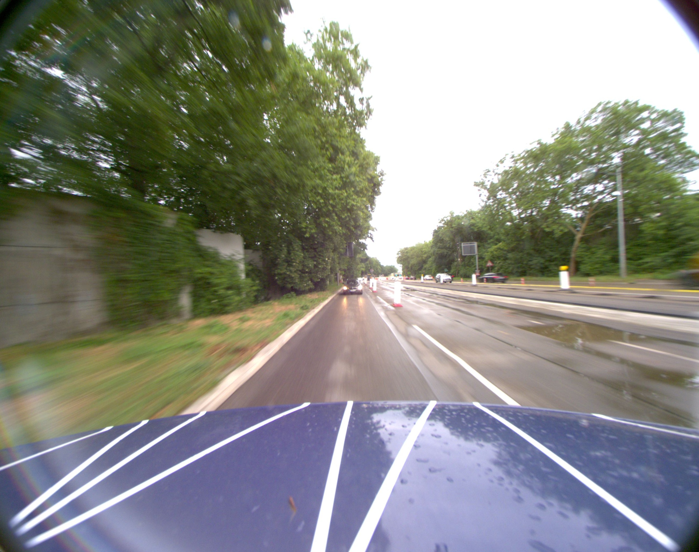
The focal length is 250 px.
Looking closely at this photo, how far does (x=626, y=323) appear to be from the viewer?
742 cm

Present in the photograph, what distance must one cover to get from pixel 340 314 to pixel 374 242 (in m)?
68.5

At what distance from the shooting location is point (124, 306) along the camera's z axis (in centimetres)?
739

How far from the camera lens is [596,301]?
1118cm

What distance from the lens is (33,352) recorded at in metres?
5.98

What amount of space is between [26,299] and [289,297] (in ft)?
41.6

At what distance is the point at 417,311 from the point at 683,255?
2446cm

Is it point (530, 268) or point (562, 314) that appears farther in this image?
point (530, 268)

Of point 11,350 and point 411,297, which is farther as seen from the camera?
point 411,297

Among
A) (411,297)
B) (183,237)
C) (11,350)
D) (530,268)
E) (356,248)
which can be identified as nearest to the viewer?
(11,350)

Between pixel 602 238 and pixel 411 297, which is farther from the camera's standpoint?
pixel 602 238

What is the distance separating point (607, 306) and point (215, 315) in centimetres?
1576

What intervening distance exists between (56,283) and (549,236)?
49449 millimetres

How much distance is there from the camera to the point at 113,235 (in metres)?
7.25

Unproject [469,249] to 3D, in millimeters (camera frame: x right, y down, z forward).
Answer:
(23041, -5636, 47477)

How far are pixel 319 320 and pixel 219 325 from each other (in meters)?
3.58

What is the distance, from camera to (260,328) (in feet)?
25.6

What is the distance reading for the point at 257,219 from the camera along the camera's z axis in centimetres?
1078

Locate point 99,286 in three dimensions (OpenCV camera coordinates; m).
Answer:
(-7.22, 0.24, 7.07)

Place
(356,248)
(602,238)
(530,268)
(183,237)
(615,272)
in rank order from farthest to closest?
(356,248), (530,268), (602,238), (615,272), (183,237)

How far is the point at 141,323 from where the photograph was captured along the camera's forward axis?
7.67 metres

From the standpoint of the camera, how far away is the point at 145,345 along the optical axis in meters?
5.64

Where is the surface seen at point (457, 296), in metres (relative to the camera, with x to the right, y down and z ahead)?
(8.02, 1.32, 18.48)
